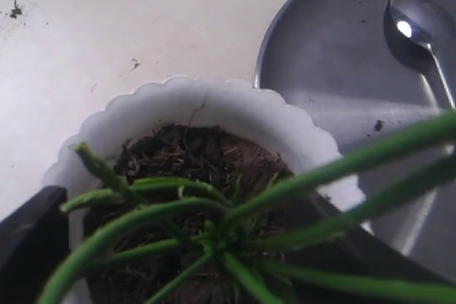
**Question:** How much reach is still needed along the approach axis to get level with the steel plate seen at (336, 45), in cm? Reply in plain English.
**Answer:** Roughly 17.6cm ahead of the tips.

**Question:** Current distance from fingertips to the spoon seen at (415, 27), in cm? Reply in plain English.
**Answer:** 23.7cm from the fingertips.

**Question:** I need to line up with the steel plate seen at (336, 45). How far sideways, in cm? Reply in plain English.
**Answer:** Roughly 10.6cm right for the steel plate seen at (336, 45).

